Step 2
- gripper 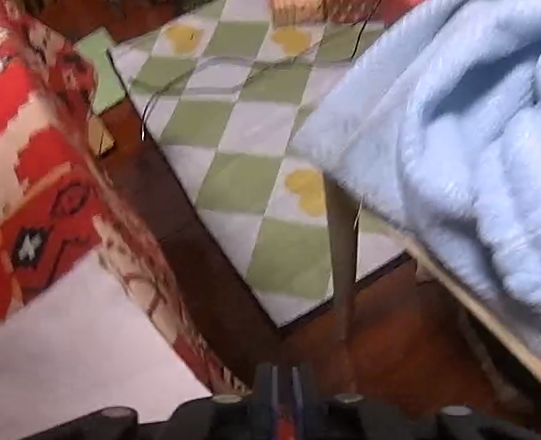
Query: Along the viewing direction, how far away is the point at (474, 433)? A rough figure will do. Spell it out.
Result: Seventy-three millimetres
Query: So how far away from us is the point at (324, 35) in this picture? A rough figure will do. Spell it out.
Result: One thousand forty-four millimetres
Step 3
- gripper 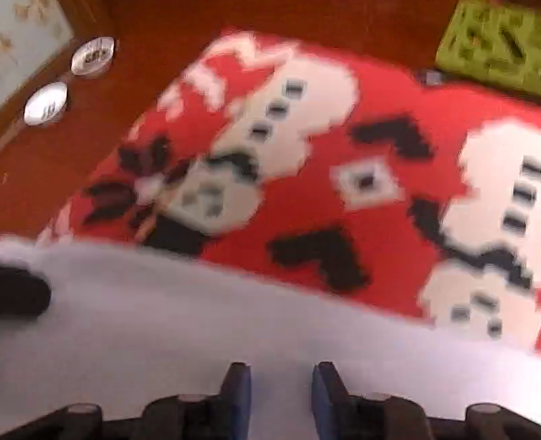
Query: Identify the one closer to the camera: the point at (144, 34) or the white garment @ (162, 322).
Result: The white garment @ (162, 322)
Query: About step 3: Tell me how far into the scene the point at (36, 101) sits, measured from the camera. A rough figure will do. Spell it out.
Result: One thousand one hundred fifty-five millimetres
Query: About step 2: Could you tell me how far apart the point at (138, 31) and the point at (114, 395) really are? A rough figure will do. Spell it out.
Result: One thousand one hundred fifty-three millimetres
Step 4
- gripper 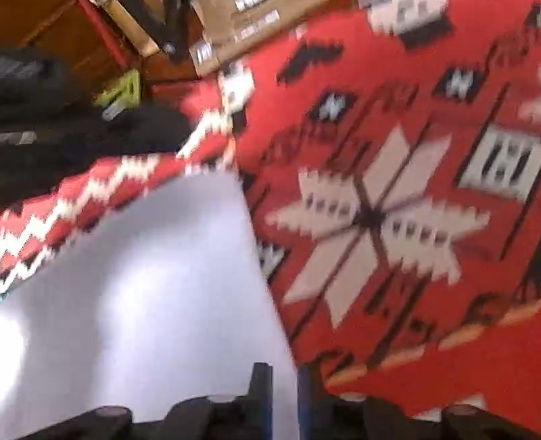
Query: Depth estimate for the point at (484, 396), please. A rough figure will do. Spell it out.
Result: One hundred fifty-three millimetres
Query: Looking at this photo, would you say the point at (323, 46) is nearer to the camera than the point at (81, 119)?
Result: Nope
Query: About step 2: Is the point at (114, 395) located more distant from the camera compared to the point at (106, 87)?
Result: Nope
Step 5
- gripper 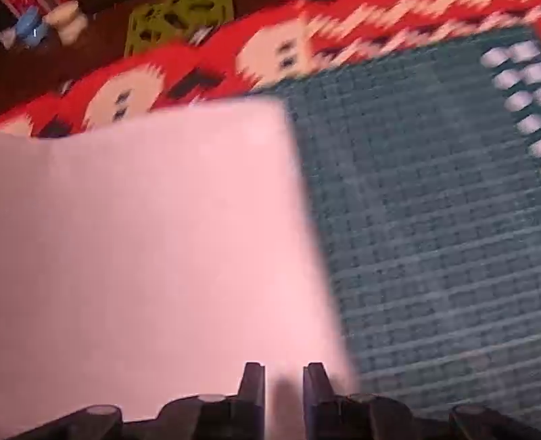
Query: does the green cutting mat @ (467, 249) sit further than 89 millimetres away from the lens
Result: Yep
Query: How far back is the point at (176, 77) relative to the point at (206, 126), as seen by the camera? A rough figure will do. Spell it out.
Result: Eighty-eight millimetres
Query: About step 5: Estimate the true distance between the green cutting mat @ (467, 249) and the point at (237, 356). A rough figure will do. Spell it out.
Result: One hundred seventeen millimetres
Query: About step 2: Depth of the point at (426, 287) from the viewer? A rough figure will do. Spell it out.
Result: Seven hundred twenty-four millimetres
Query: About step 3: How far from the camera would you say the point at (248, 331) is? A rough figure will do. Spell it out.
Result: One hundred sixty-one millimetres
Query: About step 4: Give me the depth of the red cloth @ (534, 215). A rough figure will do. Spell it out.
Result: One hundred seventy-five millimetres
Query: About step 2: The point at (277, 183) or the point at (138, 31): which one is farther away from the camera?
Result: The point at (138, 31)
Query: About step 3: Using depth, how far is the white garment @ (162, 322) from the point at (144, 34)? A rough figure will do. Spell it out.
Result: One thousand two hundred seventy-nine millimetres
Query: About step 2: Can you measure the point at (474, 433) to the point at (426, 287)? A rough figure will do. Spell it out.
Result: Six hundred eighty-five millimetres
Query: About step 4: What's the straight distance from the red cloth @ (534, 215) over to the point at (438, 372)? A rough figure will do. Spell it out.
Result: Seventy-one millimetres
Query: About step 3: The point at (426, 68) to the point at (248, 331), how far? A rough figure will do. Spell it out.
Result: Nine hundred seventy-five millimetres
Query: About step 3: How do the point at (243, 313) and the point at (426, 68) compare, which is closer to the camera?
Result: The point at (243, 313)
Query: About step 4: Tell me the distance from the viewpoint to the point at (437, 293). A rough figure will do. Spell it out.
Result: One hundred eighty-one millimetres
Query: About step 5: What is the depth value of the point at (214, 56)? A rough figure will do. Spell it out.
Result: Three hundred fifty-seven millimetres
